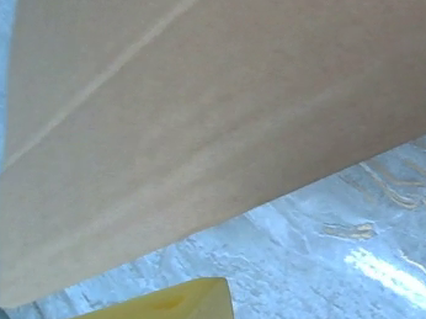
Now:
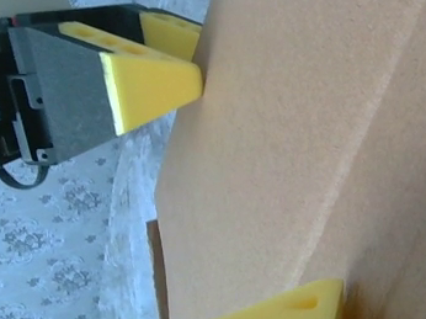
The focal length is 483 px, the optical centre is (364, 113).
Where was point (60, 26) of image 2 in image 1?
out of view
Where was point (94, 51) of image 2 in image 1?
out of view
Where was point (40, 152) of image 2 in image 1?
out of view
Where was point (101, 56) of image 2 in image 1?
out of view
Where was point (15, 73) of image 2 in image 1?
out of view
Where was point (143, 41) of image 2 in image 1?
out of view
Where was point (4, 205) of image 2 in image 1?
out of view
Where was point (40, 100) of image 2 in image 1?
out of view
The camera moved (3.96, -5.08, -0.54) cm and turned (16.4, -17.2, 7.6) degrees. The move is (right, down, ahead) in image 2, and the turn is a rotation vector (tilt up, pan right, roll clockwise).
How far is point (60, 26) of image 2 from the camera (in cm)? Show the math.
Same point in image 1: out of view, so can't triangulate
Depth ≈ 20.4 cm
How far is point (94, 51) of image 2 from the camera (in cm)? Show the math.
Same point in image 1: out of view, so can't triangulate
Depth ≈ 19.0 cm
